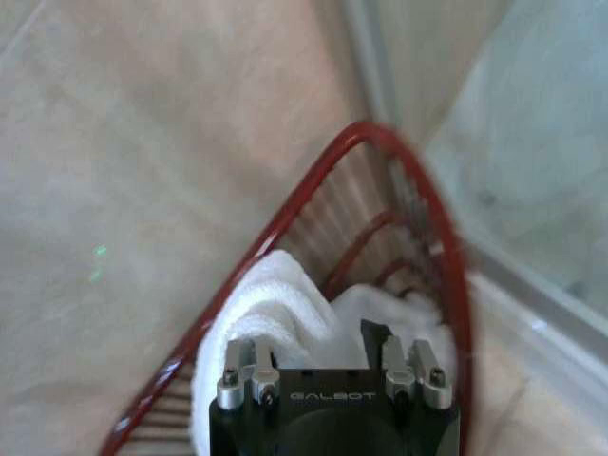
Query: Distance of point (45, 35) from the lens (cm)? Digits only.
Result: 20.7
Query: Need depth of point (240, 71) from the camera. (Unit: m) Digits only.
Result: 0.286
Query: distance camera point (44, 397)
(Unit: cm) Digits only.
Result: 30.0
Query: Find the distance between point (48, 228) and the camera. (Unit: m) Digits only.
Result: 0.250
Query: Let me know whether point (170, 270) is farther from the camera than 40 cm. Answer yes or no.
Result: no
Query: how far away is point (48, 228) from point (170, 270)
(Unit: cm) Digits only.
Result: 10.4
